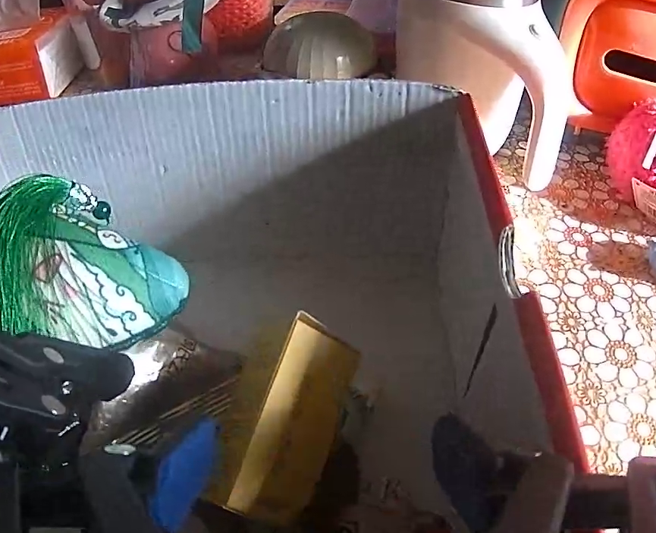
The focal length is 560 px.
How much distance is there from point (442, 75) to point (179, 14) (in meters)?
0.225

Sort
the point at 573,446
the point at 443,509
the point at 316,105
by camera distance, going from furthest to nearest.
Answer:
1. the point at 316,105
2. the point at 443,509
3. the point at 573,446

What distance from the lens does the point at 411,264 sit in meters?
0.308

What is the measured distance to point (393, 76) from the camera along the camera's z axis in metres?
0.387

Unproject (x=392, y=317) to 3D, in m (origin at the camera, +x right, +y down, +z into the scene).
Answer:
(0.033, 0.026, 0.285)

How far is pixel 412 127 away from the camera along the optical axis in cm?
25.5

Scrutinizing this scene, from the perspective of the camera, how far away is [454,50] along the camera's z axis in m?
0.317

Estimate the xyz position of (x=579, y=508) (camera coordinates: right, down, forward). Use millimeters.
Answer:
(43, 40, 83)

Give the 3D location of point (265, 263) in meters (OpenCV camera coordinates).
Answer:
(-0.034, -0.002, 0.311)

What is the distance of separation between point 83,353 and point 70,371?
14 millimetres

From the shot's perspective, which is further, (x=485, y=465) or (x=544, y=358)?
(x=544, y=358)

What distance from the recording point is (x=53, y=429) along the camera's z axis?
11.9cm

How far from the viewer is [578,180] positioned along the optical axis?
0.375 meters

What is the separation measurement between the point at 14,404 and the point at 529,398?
13.4cm

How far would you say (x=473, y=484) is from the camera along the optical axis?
0.318 ft

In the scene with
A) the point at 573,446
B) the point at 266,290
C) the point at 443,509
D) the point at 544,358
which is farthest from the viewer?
the point at 266,290

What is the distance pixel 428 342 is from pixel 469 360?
4.9cm

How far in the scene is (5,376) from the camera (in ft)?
0.384

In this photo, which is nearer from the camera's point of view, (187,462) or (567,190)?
(187,462)

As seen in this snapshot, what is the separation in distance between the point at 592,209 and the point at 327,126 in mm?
204

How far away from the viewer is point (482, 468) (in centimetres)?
9.7

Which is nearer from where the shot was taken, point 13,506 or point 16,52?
point 13,506

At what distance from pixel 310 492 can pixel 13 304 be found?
0.384 feet
